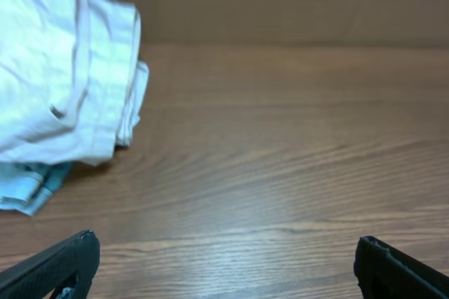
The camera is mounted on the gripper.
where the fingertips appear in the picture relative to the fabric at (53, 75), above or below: Below.
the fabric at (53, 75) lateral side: Left.
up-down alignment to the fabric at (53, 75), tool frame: 0.9 cm up.
